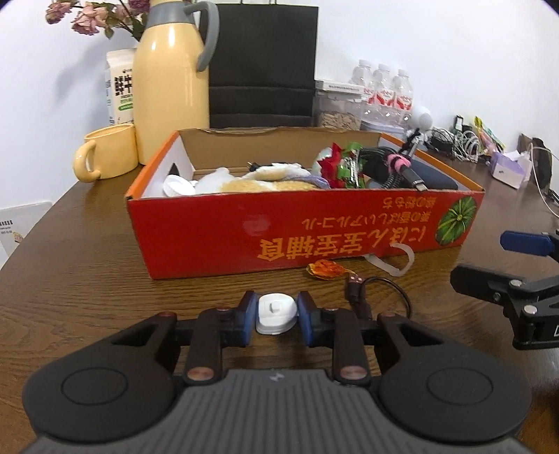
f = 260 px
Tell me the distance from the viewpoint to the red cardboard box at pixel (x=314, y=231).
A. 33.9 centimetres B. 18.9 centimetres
B
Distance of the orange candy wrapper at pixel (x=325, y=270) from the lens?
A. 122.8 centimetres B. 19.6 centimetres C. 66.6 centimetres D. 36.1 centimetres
B
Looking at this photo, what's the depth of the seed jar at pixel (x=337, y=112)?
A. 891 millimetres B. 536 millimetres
B
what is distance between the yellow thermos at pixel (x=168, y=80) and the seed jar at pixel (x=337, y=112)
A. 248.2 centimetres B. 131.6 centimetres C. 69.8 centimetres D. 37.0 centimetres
D
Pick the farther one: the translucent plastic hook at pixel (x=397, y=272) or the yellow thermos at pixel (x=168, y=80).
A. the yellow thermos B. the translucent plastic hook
A
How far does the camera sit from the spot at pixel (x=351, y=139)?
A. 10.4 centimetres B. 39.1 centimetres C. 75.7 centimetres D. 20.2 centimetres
B
